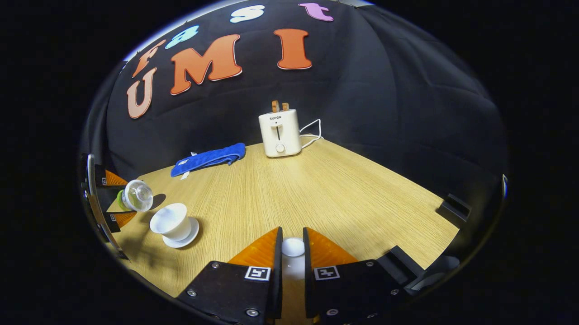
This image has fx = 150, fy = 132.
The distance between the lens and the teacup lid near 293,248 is one hundred fifteen millimetres.
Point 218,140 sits six hundred seventy-eight millimetres from the camera.
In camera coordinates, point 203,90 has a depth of five hundred nineteen millimetres.
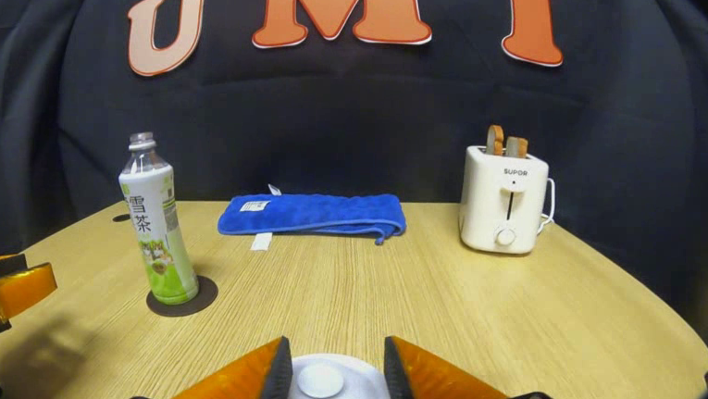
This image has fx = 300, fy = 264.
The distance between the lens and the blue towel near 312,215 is five hundred fifty-seven millimetres.
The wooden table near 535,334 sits two hundred forty-nine millimetres from the camera.
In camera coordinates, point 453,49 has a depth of five hundred sixty-nine millimetres.
